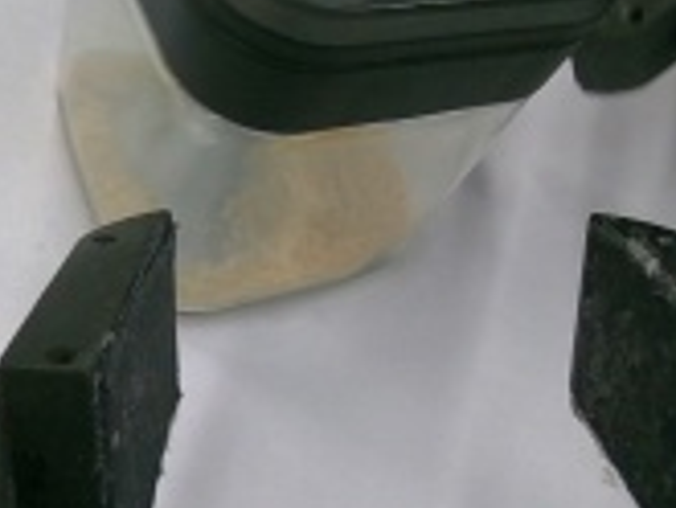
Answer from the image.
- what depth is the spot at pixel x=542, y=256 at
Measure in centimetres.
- approx. 23.0 cm
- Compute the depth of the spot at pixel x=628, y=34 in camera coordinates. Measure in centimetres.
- approx. 17.4 cm
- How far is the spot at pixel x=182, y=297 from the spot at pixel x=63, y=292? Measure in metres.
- approx. 0.098 m
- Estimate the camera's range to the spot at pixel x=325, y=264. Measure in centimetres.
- approx. 19.6 cm
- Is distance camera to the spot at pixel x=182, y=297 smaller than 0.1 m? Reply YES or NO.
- NO
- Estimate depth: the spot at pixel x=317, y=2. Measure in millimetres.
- approx. 122 mm
